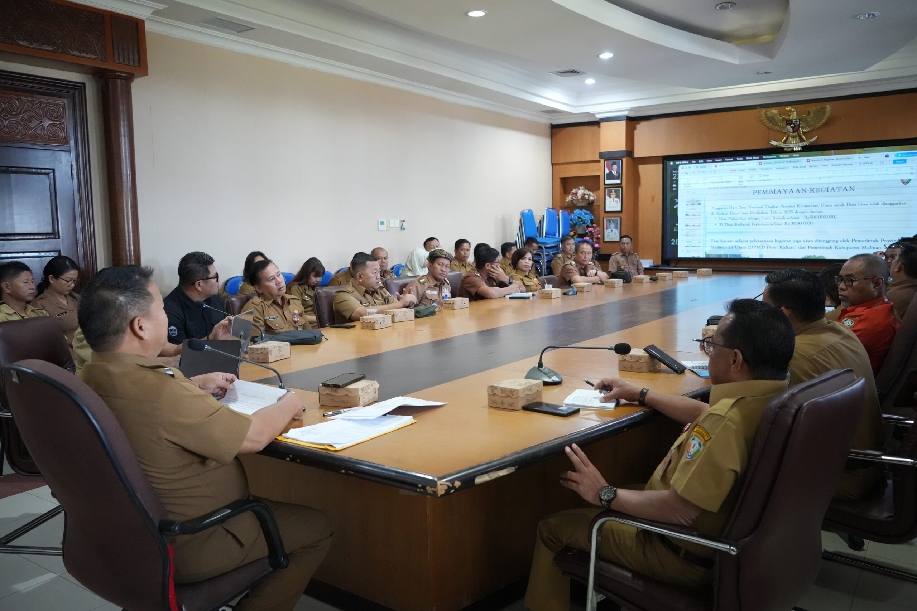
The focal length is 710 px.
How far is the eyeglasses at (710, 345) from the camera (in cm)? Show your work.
Endpoints: (692, 340), (729, 347)
Real size ≈ 11.0 cm
Apparent size = sqrt((729 - 692)^2 + (347 - 340)^2) = 38 px
Depth = focal length * real size / apparent size = 710 * 11.0 / 38 = 205.5 cm
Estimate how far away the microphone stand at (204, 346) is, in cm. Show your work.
Endpoints: (188, 339), (282, 380)
Real size ≈ 34.9 cm
Apparent size = sqrt((282 - 188)^2 + (380 - 339)^2) = 103 px
Depth = focal length * real size / apparent size = 710 * 34.9 / 103 = 240.6 cm
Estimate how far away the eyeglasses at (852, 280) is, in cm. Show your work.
Endpoints: (836, 275), (876, 278)
Real size ≈ 17.5 cm
Apparent size = sqrt((876 - 836)^2 + (278 - 275)^2) = 40 px
Depth = focal length * real size / apparent size = 710 * 17.5 / 40 = 310.6 cm
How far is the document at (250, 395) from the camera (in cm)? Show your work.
Endpoints: (220, 402), (288, 390)
Real size ≈ 20.9 cm
Apparent size = sqrt((288 - 220)^2 + (402 - 390)^2) = 69 px
Depth = focal length * real size / apparent size = 710 * 20.9 / 69 = 215.1 cm
